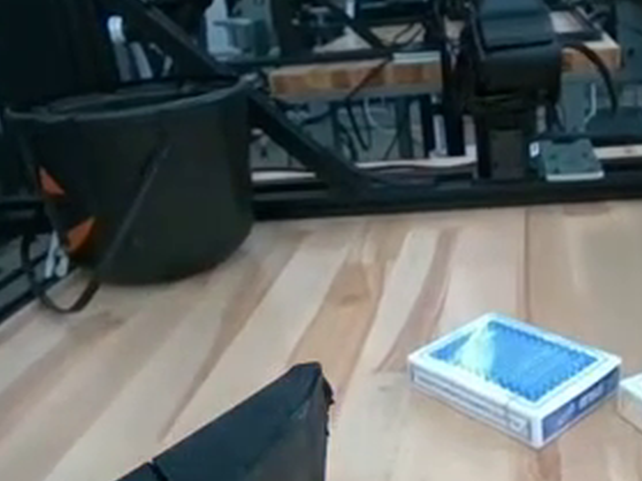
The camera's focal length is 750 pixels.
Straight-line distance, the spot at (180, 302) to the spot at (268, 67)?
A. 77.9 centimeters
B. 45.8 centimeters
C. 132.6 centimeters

C.

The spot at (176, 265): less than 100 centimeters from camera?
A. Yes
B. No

A.

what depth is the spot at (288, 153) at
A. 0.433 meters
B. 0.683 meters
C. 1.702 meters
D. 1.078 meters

B.

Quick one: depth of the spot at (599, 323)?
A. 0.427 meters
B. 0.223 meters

A.

